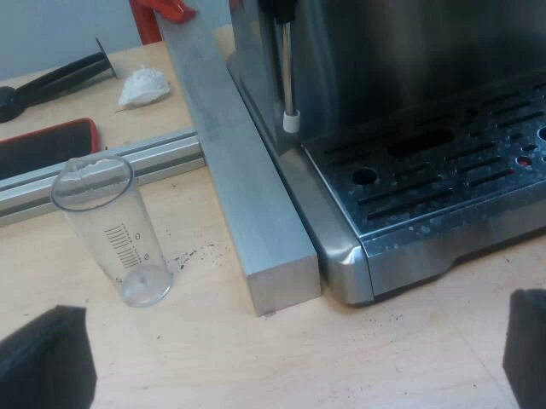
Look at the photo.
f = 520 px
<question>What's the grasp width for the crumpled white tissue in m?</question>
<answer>Around 0.053 meters</answer>
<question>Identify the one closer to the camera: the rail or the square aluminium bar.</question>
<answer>The square aluminium bar</answer>
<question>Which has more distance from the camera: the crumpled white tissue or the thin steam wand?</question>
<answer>The crumpled white tissue</answer>
